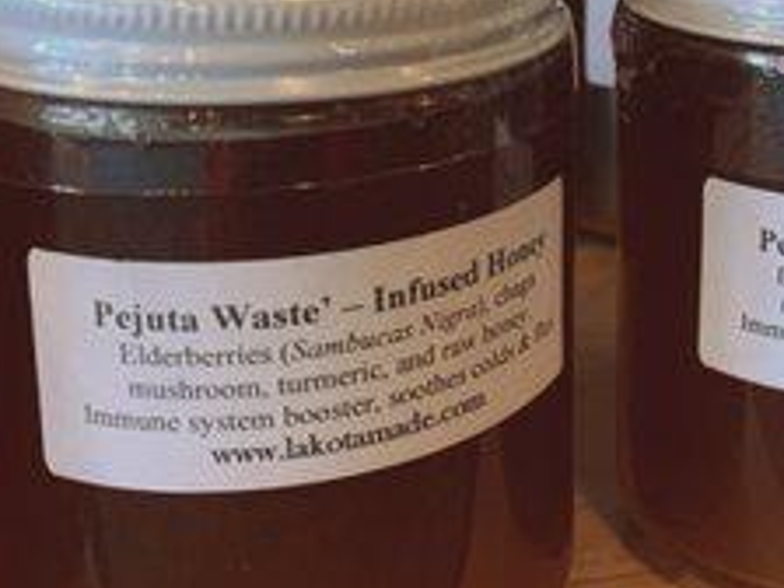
> How long is the white label on jar at column 295, row 351 physically?
Approximately 0.069 m
> Report the depth value at the white label on jar at column 295, row 351.
Approximately 0.374 m
